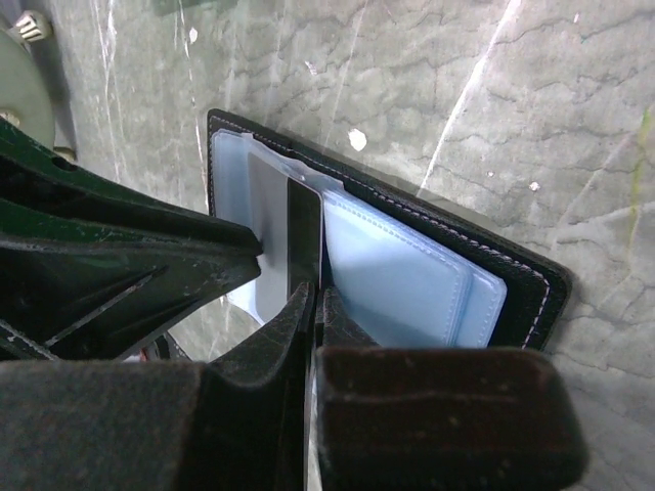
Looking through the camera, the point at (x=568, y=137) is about 3.2in away.
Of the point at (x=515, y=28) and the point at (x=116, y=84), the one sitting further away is the point at (x=116, y=84).
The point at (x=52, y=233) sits 5.1in from the camera.
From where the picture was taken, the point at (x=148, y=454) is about 1.1in away.
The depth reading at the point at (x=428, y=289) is 4.2in.
